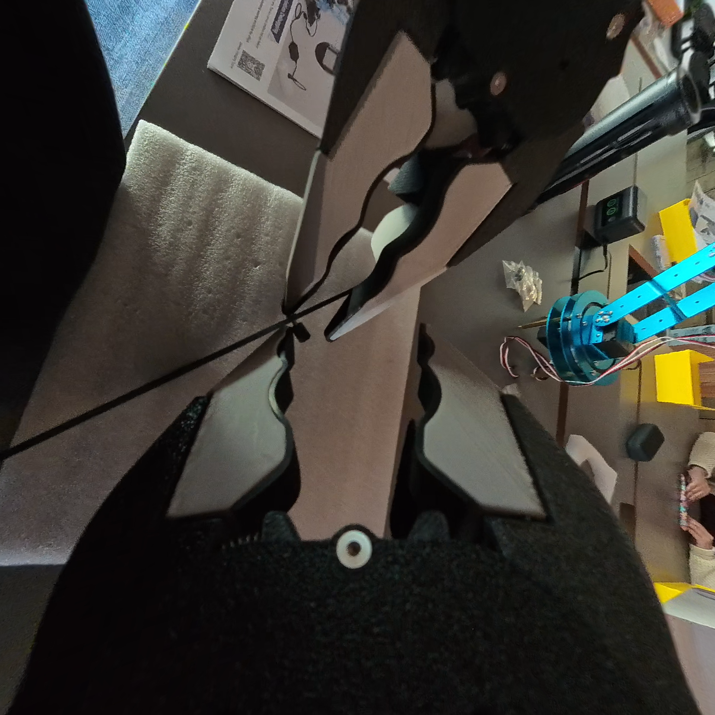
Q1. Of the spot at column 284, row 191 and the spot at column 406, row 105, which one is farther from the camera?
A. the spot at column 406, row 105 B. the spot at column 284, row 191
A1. B

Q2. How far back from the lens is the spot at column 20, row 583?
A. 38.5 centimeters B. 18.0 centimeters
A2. B

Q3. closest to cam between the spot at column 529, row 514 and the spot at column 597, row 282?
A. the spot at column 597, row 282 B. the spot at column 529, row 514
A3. B

